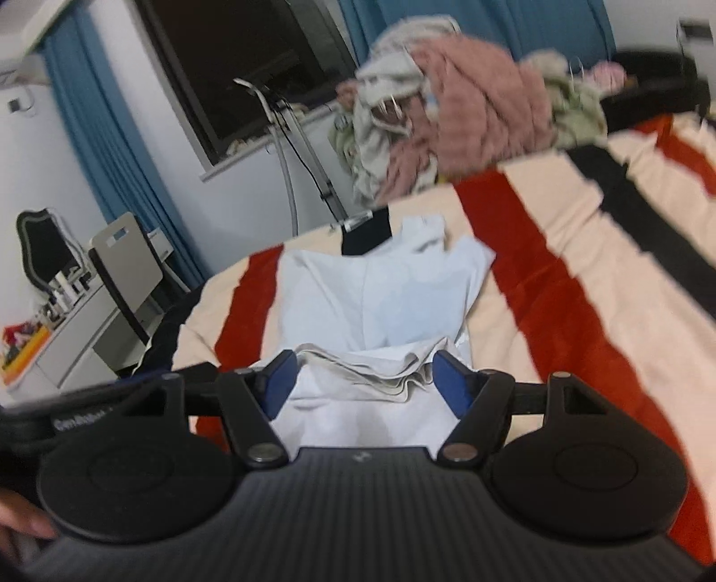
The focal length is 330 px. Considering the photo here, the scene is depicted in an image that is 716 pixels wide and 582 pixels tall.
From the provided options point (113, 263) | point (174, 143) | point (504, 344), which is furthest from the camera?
point (174, 143)

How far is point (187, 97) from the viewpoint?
1456 millimetres

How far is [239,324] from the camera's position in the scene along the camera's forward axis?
18.93 inches

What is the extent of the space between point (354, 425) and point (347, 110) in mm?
1225

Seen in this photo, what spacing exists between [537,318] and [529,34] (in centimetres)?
161.6

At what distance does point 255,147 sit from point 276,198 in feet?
0.974

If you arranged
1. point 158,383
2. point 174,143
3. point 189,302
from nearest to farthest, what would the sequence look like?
1. point 158,383
2. point 189,302
3. point 174,143

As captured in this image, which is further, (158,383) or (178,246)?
(178,246)

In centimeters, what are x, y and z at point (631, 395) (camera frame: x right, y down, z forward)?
(20.7, 9.2, 18.1)

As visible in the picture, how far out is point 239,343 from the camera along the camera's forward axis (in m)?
0.443

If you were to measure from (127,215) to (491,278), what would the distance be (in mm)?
1445

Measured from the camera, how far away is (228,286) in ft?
1.915

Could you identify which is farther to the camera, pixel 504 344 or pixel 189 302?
pixel 189 302

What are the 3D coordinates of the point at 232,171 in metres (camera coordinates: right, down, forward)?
(-0.699, -0.562, 1.606)

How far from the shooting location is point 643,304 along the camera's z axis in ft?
0.799

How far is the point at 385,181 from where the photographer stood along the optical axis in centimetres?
113.8

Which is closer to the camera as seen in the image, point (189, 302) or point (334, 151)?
point (189, 302)

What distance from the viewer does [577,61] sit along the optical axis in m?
1.167

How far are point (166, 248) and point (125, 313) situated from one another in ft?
2.153

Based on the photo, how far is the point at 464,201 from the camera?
497 millimetres

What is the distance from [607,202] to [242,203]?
1693mm

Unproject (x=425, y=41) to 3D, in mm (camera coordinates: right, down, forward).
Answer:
(214, -824, 933)

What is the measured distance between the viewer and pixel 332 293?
401mm
